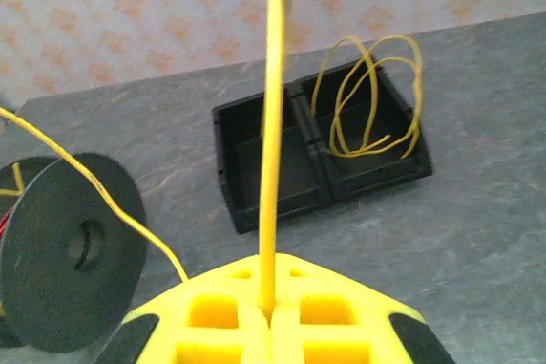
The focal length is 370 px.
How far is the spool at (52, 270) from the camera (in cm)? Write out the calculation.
Physical size ≈ 14.4 cm
Opposite edges: (2, 320), (113, 213)
Size in the image = √((113 − 2)² + (320 − 213)²) = 154 px
Distance from the camera = focal length × physical size / size in the image = 370 × 14.4 / 154 = 34.6 cm
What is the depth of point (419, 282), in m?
0.379
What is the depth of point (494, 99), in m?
0.514
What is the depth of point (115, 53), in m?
0.753
